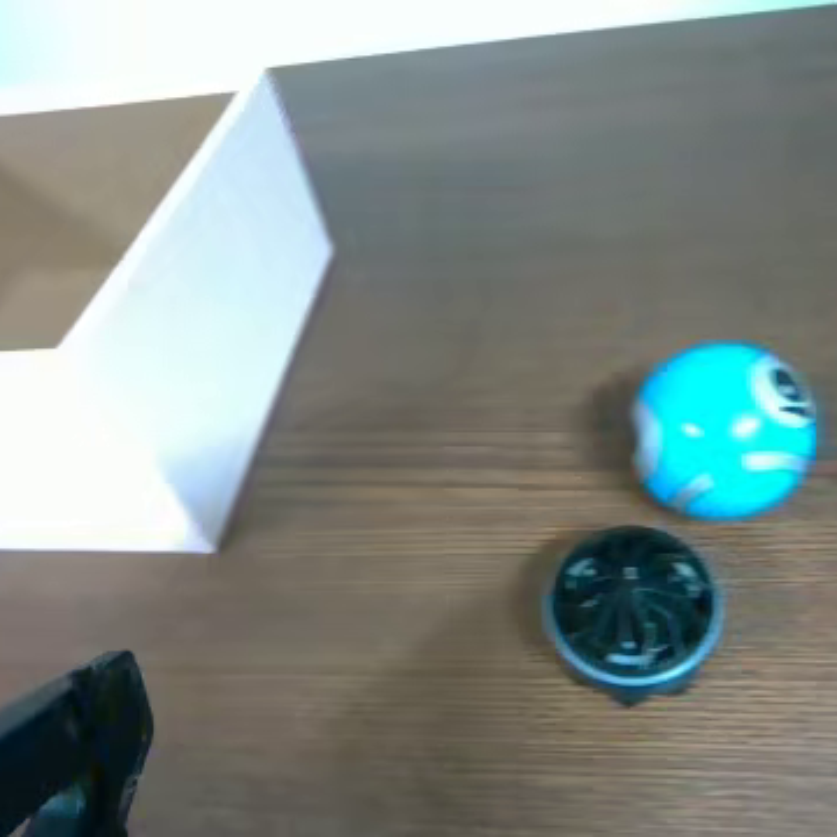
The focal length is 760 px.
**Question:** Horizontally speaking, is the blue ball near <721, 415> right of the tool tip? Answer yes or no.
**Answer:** yes

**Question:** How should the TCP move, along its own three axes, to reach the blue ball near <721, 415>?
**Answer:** right by 64 millimetres, then down by 25 millimetres, then forward by 140 millimetres

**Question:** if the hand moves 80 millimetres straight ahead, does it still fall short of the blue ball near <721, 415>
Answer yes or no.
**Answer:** yes

